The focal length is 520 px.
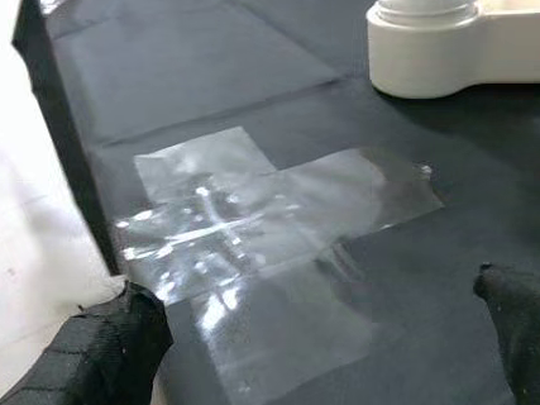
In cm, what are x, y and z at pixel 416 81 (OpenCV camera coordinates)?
(7.6, -6.3, 27.0)

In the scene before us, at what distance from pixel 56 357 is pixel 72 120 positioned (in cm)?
27.9

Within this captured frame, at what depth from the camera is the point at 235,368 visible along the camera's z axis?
164mm

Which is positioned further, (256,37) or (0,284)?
(0,284)

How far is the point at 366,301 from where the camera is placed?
17.9cm

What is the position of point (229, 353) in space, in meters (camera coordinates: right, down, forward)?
(-0.014, 0.051, 0.169)

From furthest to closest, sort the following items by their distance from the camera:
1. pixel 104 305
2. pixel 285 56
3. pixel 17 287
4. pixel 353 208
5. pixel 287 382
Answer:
pixel 17 287, pixel 285 56, pixel 353 208, pixel 287 382, pixel 104 305

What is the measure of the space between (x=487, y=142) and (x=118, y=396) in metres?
0.223

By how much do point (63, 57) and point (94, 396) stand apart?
37.8 centimetres

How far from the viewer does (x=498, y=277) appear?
0.096 metres

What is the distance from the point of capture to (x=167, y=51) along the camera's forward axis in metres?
0.382

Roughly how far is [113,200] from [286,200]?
0.083 m

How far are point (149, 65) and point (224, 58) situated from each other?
52 mm

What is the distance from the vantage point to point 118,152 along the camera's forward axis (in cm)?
28.0

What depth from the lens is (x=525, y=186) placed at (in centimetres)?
21.8

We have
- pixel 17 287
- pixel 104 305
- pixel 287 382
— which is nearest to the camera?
pixel 104 305

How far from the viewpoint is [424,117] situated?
0.274m

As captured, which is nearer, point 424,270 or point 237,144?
point 424,270

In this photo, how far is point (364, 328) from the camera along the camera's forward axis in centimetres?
17.0

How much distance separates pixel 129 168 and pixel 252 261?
0.098 meters

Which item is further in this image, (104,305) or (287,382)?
(287,382)

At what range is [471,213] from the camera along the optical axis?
0.687 feet

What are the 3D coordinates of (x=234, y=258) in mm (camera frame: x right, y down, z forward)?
(-14, 23, 205)
